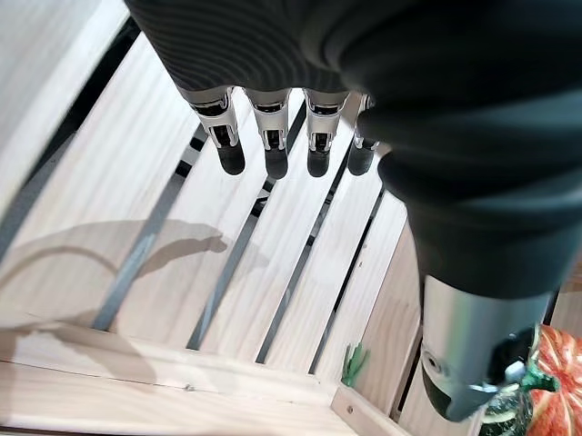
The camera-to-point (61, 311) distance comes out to 0.207 m.
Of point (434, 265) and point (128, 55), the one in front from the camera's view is point (434, 265).
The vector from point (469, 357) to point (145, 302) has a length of 0.235 m.
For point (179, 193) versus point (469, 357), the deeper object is point (179, 193).
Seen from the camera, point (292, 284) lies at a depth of 0.313 m.
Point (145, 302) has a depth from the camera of 0.235 m.
